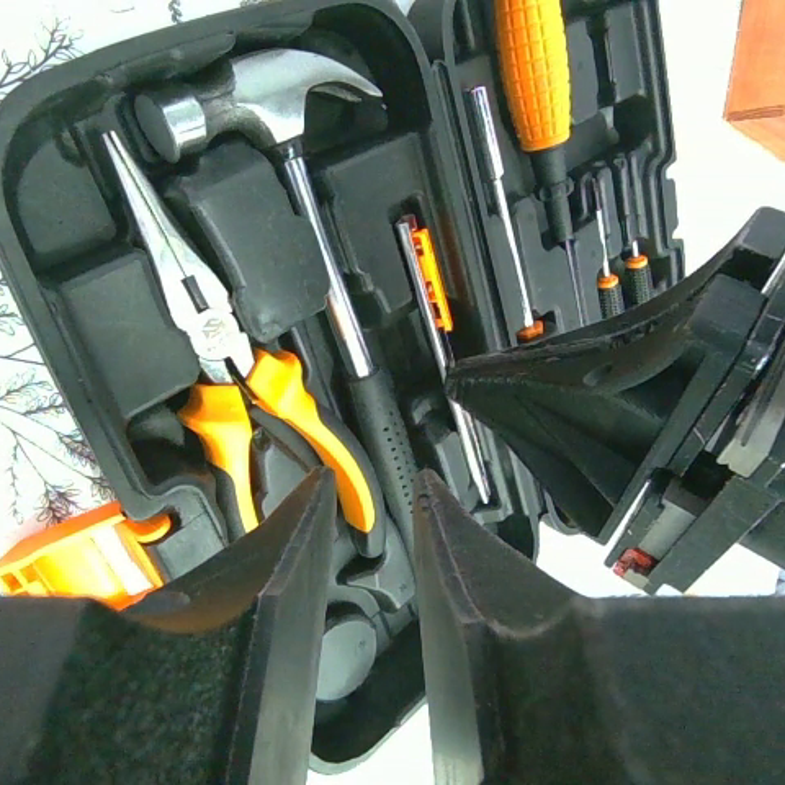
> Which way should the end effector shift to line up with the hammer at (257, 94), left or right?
left
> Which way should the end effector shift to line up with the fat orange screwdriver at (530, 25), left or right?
right
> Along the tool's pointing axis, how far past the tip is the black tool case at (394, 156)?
10.9 cm
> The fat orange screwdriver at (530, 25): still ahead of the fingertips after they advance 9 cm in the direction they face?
yes
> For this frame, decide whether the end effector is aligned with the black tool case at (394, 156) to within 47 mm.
yes
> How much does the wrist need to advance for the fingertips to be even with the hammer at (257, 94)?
9.2 cm
